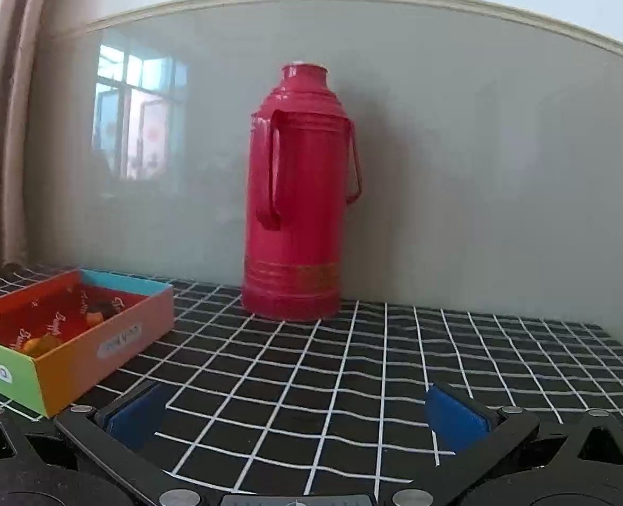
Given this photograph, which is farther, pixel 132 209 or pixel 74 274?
pixel 132 209

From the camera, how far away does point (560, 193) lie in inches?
23.03

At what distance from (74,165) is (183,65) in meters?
0.32

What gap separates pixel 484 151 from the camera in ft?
1.97

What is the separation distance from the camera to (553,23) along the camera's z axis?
1.760 ft

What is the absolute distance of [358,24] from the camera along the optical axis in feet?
1.98

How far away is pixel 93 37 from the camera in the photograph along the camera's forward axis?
687 mm

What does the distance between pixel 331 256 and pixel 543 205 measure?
37.9 centimetres

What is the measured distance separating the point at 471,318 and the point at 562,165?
0.31 m

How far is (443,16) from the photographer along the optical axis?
0.57 metres

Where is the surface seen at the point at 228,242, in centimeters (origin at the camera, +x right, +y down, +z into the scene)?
(-14.6, -2.0, 69.6)

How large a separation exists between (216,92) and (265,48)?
0.12 metres

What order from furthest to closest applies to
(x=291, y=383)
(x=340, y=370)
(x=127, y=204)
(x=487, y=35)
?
1. (x=127, y=204)
2. (x=487, y=35)
3. (x=340, y=370)
4. (x=291, y=383)

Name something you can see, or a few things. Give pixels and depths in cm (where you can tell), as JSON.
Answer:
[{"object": "shallow multicoloured cardboard box", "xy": [70, 333]}, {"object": "tall red thermos flask", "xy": [300, 198], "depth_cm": 51.3}]

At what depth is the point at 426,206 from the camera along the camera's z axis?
63.1cm

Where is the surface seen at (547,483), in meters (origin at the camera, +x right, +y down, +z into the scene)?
(0.042, 0.039, 0.052)

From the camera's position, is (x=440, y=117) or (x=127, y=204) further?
(x=127, y=204)

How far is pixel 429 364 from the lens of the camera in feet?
1.42
